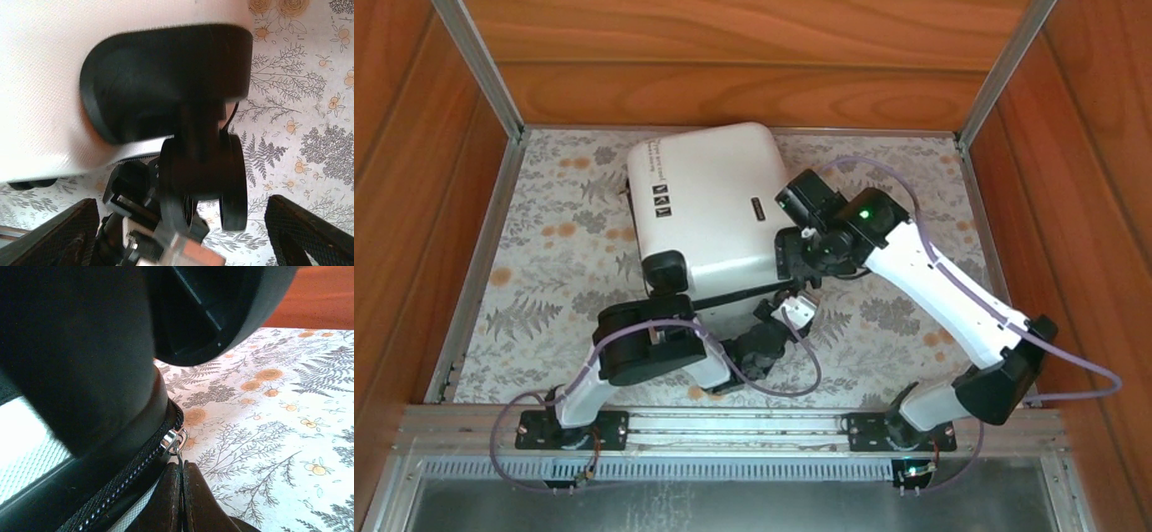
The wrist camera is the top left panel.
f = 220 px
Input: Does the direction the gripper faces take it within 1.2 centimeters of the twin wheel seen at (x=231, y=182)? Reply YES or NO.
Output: NO
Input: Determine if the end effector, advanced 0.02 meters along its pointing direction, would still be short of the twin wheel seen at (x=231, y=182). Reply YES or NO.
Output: NO
